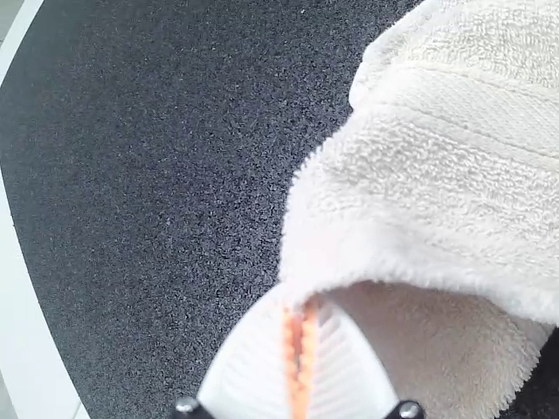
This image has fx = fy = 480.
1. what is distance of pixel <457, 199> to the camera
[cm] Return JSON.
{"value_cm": 11}
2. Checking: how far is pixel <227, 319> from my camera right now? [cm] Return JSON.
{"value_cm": 24}
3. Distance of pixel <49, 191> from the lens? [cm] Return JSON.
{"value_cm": 39}
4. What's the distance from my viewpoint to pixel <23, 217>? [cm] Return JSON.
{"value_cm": 42}
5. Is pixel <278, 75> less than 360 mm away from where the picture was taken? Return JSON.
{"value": true}
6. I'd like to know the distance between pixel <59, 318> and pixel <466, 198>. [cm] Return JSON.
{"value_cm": 35}
